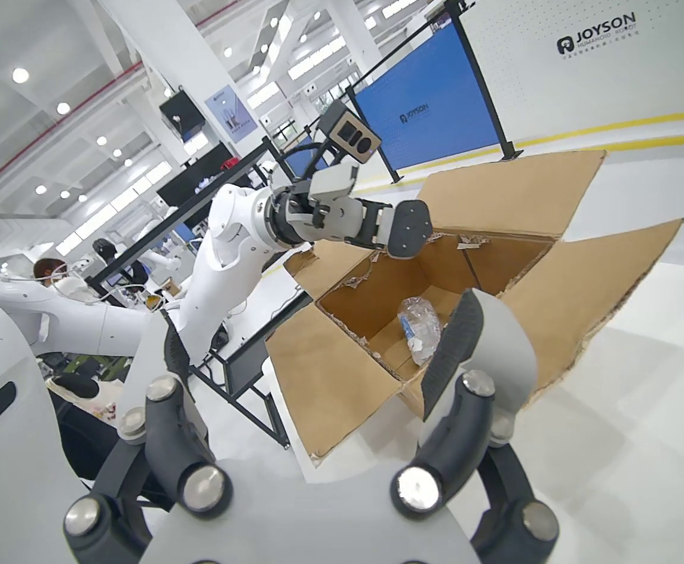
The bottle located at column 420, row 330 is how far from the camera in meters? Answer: Roughly 0.521 m.
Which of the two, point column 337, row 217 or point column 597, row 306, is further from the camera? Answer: Point column 337, row 217.
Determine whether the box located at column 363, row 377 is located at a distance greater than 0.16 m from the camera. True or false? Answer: True.
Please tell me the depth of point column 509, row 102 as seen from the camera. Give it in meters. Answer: Roughly 1.979 m.
